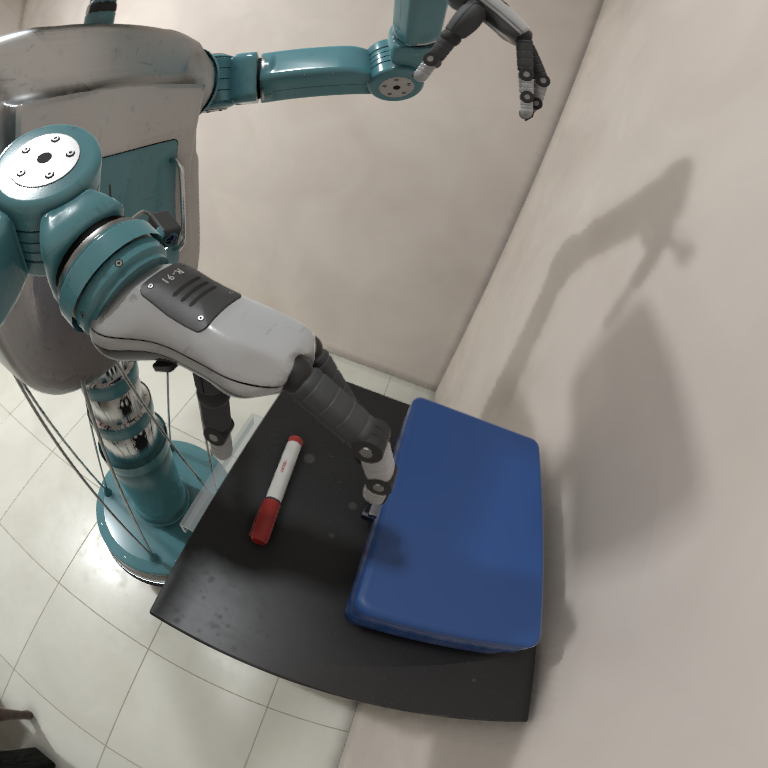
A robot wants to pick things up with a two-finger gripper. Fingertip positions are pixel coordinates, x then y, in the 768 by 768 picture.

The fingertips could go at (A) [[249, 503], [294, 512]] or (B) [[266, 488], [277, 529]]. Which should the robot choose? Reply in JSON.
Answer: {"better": "A", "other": "finger_hits_object"}

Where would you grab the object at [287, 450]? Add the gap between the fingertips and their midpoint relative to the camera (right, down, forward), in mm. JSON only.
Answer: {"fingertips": [[261, 483], [295, 494]], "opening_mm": 39, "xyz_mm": [-115, 114, 369]}

